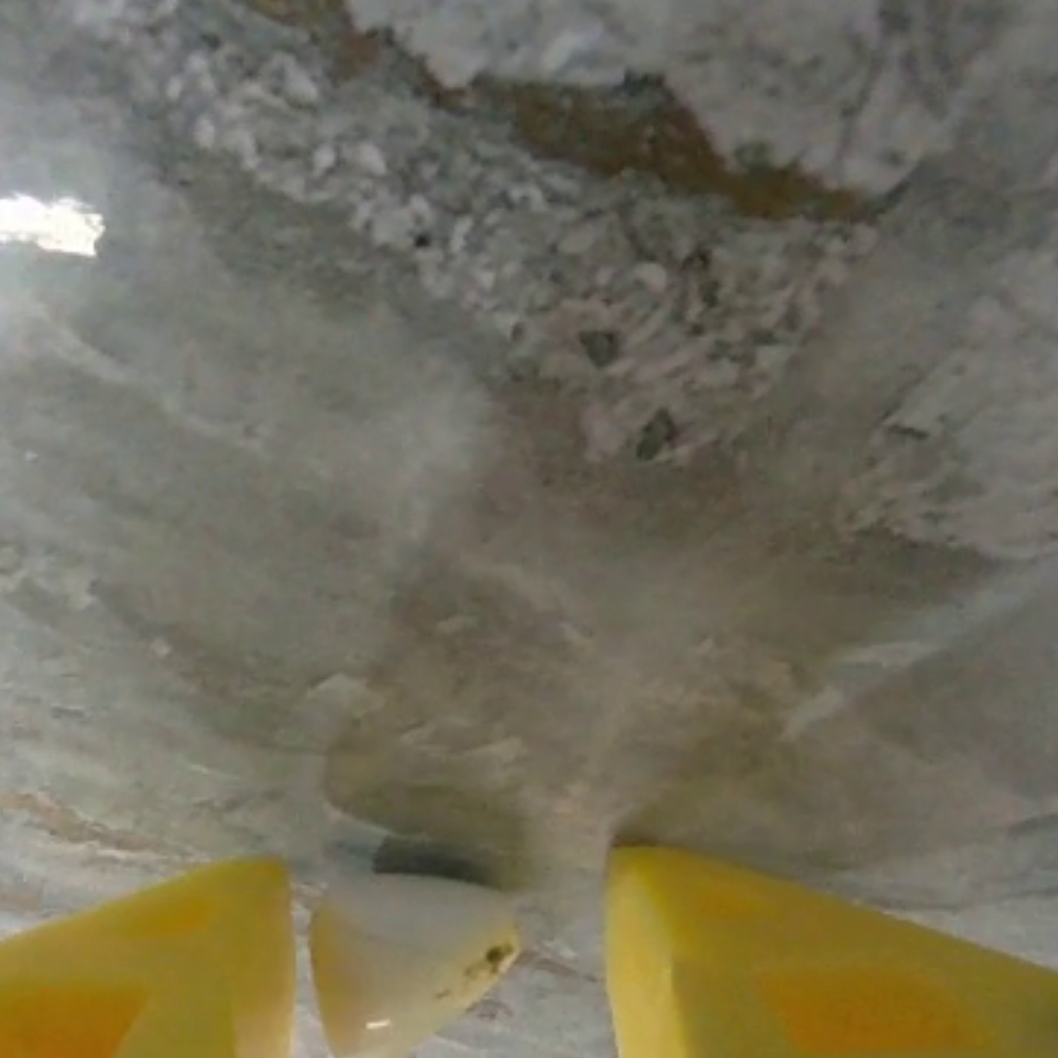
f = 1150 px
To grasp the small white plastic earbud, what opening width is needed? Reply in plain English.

Roughly 16mm.

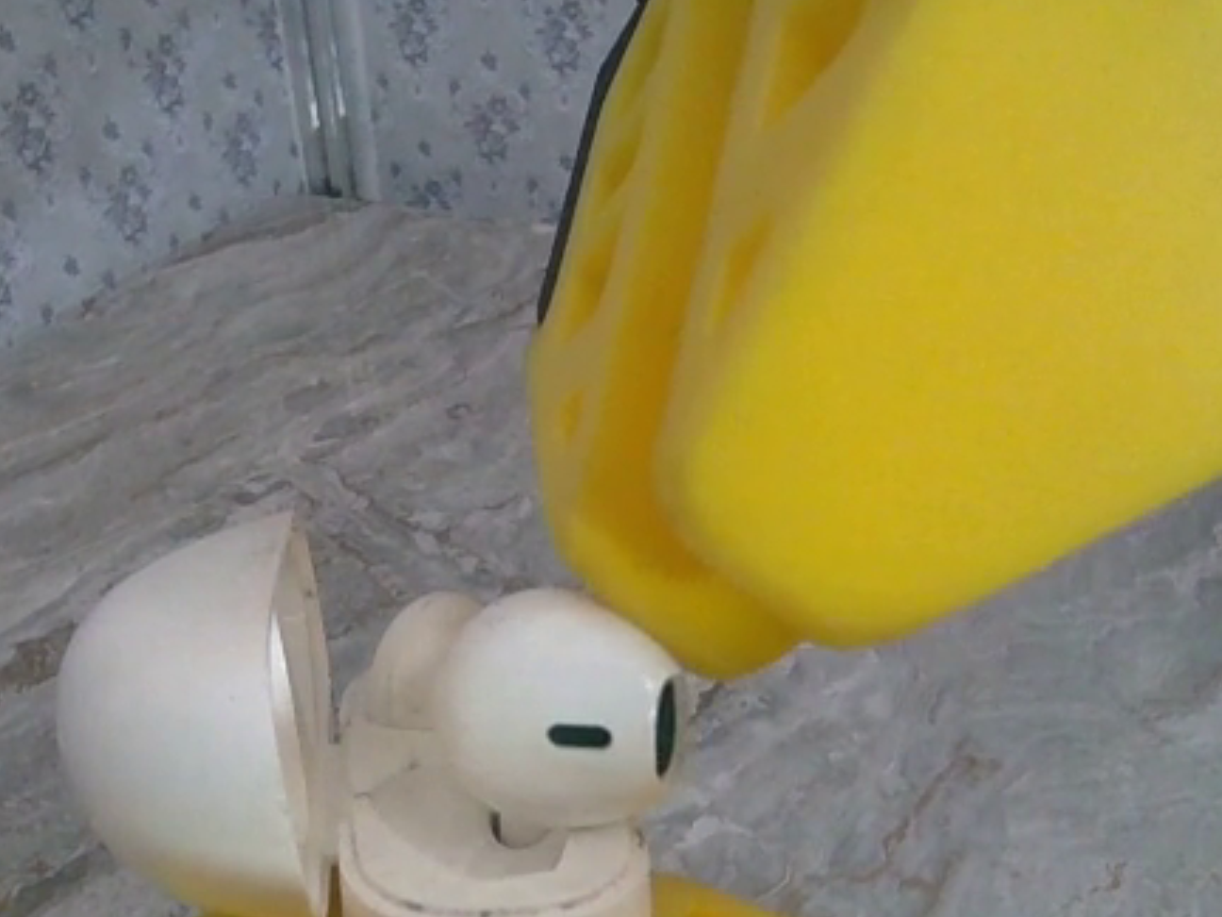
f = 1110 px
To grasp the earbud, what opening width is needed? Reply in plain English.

Roughly 15mm.

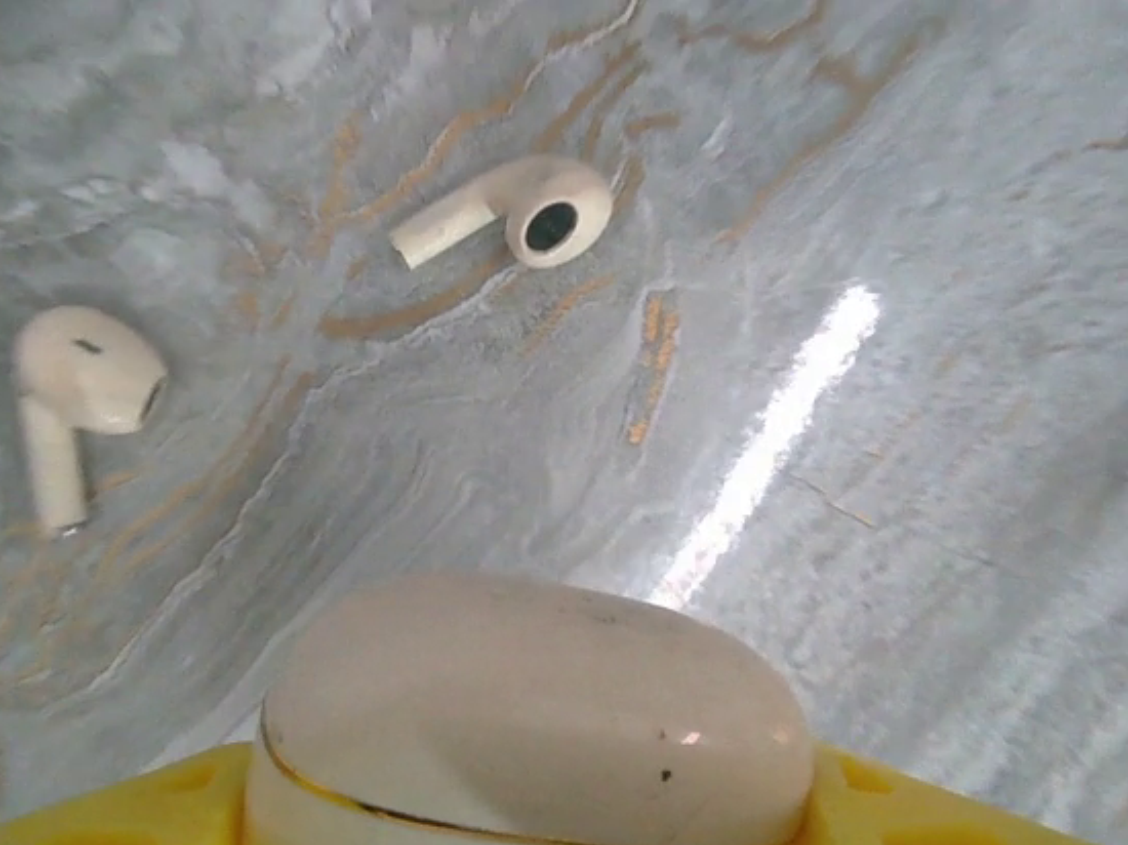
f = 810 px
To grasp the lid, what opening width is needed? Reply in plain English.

Roughly 22mm.

